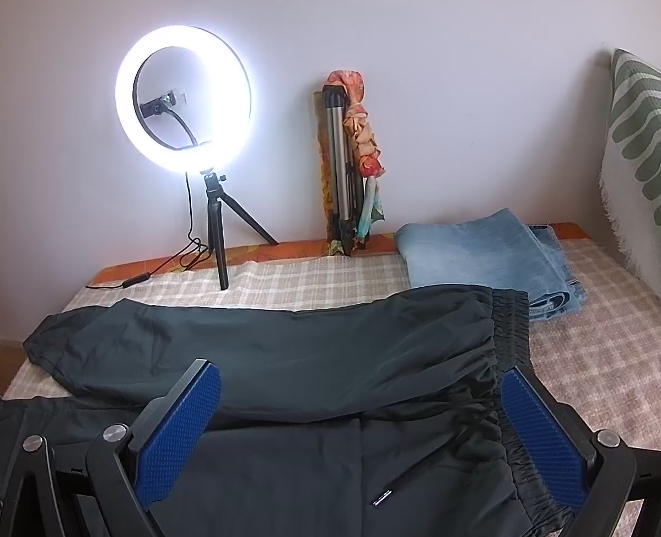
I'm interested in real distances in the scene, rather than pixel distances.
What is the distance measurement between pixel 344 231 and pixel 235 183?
244mm

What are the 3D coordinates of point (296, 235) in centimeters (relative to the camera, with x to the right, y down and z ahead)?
(-7.1, -6.8, 70.7)

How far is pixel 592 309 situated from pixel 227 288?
0.616 meters

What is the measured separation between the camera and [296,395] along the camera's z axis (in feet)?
1.179

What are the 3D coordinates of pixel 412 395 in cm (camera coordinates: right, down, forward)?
(8.3, 13.3, 32.9)

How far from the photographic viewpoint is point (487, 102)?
0.531m

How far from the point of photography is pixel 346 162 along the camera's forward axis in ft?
1.824

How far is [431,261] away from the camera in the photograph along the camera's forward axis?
503mm

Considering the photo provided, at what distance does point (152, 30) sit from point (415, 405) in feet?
2.461

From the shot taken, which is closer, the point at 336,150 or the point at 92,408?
the point at 92,408

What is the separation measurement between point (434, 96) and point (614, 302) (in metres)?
0.479

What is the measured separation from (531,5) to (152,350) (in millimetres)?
904

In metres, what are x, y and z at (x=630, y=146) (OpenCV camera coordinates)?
(0.568, -0.232, 0.425)

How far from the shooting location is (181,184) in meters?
0.651

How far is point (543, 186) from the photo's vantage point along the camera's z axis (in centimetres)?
61.1

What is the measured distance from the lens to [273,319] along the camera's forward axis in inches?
19.62

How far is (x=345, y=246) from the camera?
615 mm

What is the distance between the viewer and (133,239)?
2.396ft

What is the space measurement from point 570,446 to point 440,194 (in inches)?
25.03

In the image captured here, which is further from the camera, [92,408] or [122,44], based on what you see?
[122,44]

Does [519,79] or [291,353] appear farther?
[519,79]
